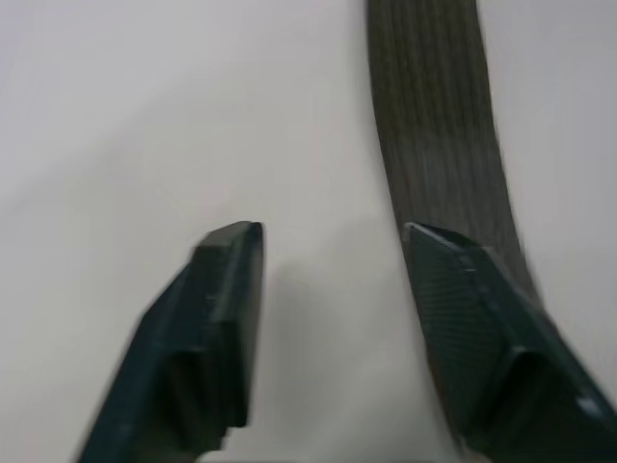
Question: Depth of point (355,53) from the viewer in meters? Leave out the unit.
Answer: 0.131

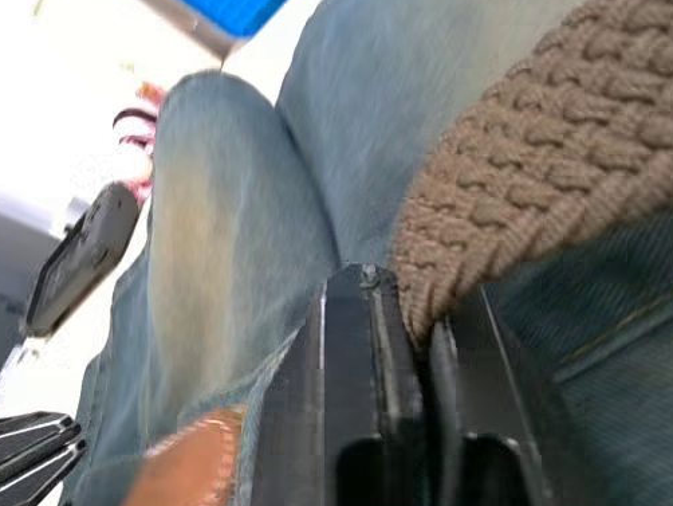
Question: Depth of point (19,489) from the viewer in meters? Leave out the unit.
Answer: 0.172

